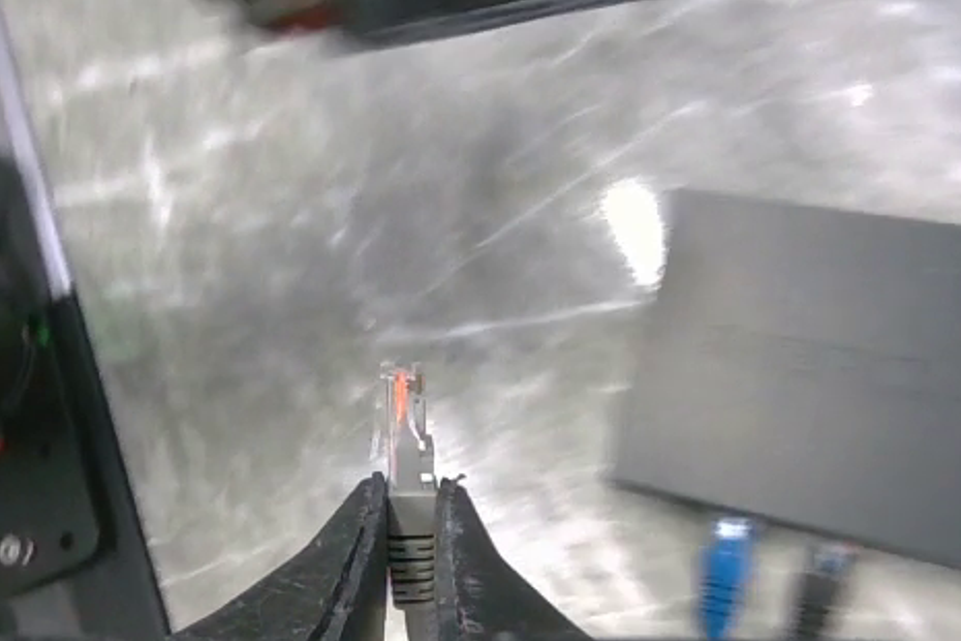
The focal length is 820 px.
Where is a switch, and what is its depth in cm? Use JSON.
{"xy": [881, 395], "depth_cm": 23.9}
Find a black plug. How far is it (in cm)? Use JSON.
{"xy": [819, 575], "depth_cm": 24.3}
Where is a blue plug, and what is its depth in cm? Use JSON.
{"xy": [722, 567], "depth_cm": 25.0}
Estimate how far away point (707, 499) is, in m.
0.247
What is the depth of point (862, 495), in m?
0.235
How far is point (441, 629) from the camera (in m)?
0.083
